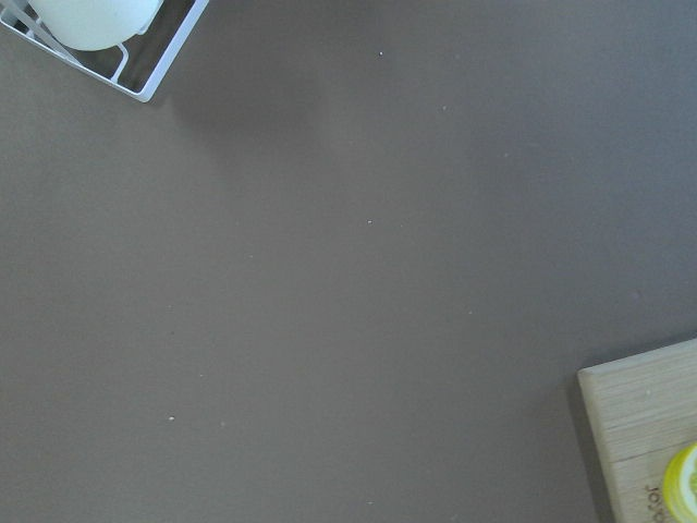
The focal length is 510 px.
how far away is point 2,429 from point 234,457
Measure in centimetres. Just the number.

17.3

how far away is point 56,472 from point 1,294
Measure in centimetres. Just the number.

13.8

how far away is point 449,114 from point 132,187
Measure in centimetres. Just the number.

25.1

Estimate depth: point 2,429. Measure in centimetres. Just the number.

37.1

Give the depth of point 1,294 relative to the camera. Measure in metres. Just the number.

0.380

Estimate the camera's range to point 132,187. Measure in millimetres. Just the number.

388

